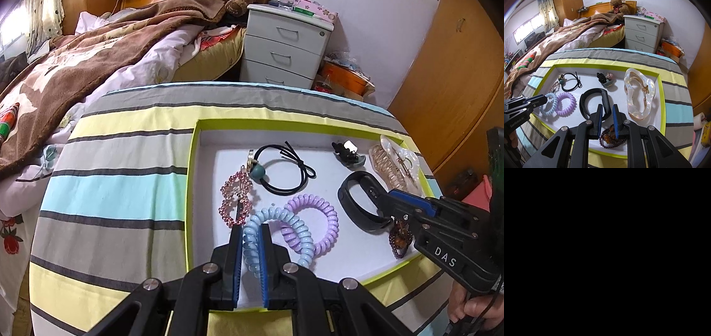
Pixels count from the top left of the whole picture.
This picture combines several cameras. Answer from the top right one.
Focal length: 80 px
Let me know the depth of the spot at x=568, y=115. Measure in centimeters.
13 cm
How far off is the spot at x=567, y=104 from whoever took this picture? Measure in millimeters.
150 mm
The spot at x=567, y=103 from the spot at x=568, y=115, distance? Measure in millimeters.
28 mm
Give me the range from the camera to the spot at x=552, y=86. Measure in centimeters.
18 cm
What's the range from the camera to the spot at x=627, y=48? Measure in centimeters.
91 cm
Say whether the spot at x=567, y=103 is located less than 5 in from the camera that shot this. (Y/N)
N
